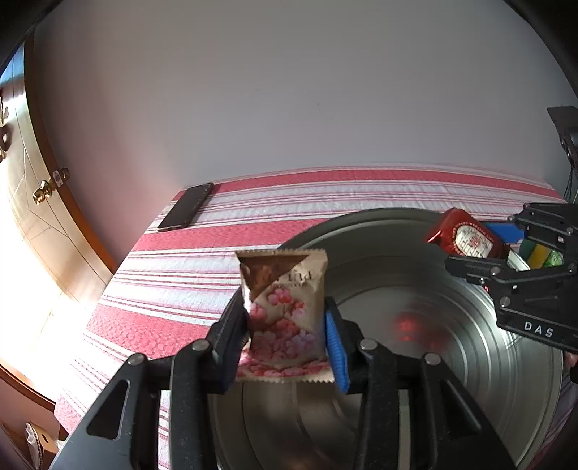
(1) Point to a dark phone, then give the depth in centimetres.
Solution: column 186, row 206, 38.7 centimetres
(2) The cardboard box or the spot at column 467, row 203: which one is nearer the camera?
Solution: There isn't a cardboard box in this view.
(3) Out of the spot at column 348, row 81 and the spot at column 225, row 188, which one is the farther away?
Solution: the spot at column 225, row 188
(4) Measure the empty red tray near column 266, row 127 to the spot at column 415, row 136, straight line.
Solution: The camera can't see the empty red tray from here.
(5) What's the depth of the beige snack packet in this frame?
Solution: approx. 9.5 centimetres
